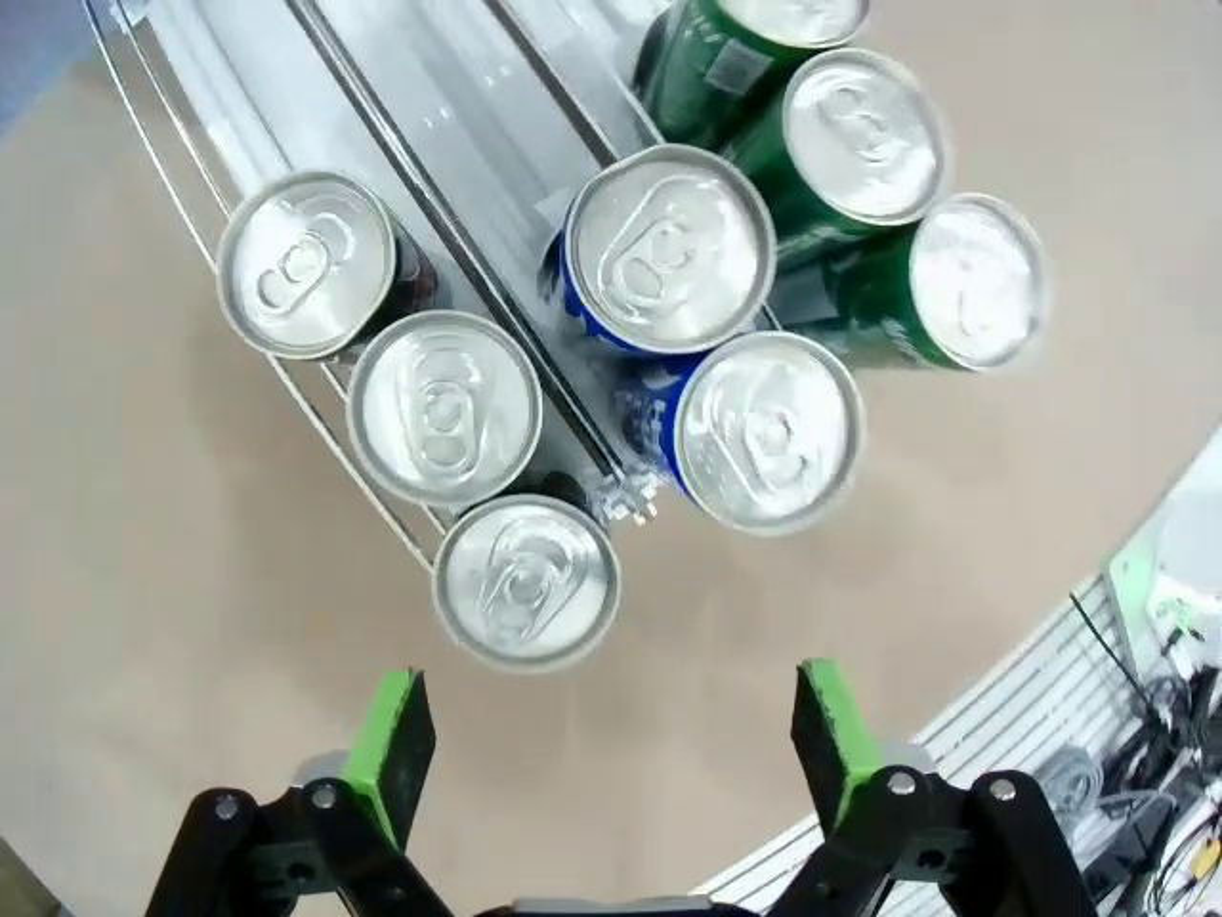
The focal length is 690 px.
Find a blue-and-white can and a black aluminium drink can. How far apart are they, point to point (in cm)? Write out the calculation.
Blue-and-white can: pixel (753, 425), depth ~ 17.0 cm
Black aluminium drink can: pixel (319, 268), depth ~ 16.6 cm
Difference across the image ~ 12.1 cm
Depth difference = 17.0 - 16.6 = 0.4 cm
Distance = sqrt(difference across the image**2 + depth difference**2) = sqrt(12.1**2 + 0.4**2) = 12.1 cm
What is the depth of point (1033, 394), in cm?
33.8
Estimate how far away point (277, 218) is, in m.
0.164
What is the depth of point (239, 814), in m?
0.085
